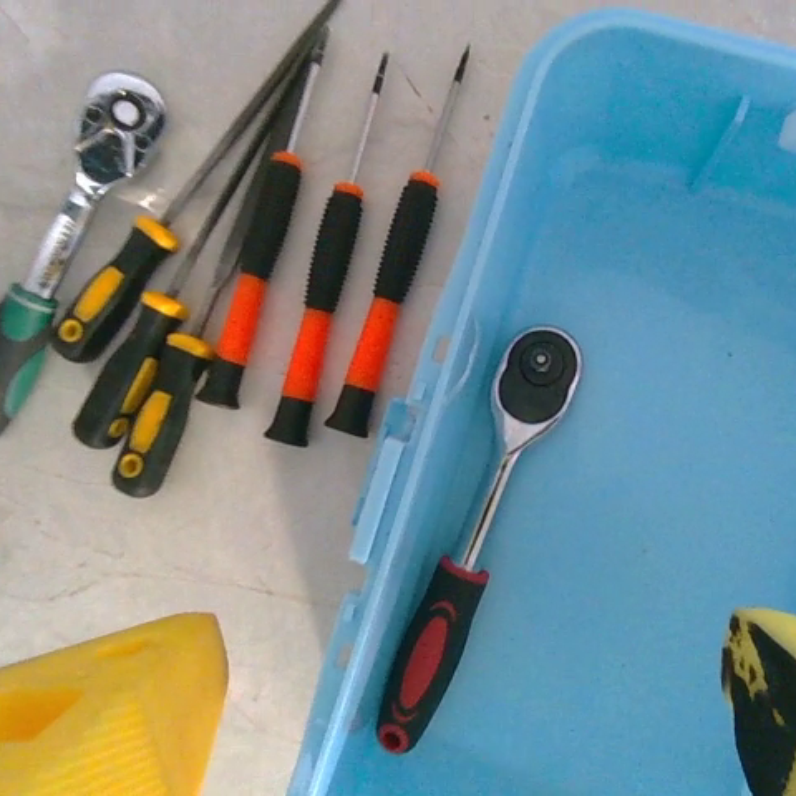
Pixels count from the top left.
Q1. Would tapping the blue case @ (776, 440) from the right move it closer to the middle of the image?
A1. yes

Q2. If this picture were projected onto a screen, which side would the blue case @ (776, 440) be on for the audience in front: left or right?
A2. right

